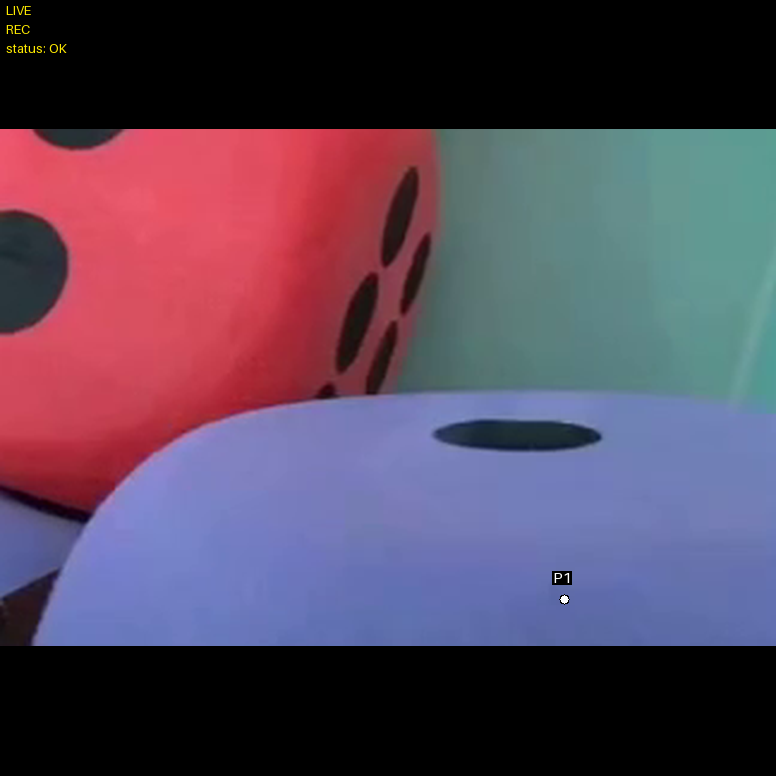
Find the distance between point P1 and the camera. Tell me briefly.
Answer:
2.2 in from the camera.
